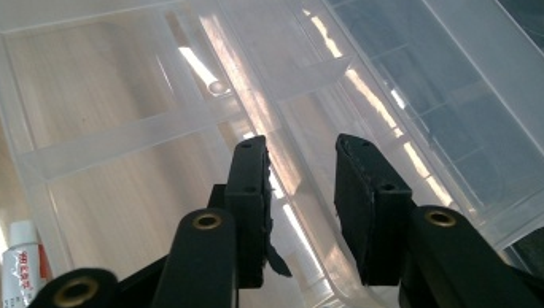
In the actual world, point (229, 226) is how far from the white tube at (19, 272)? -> ~23.1 cm
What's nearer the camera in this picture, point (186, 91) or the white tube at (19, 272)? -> The white tube at (19, 272)
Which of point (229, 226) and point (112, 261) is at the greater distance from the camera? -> Point (112, 261)
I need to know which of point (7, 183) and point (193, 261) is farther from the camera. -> Point (7, 183)
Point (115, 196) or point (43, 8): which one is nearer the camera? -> Point (115, 196)
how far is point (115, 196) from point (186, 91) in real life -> ~10.8 cm
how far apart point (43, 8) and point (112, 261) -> ~23.8 cm
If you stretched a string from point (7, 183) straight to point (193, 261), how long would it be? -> ~25.9 cm
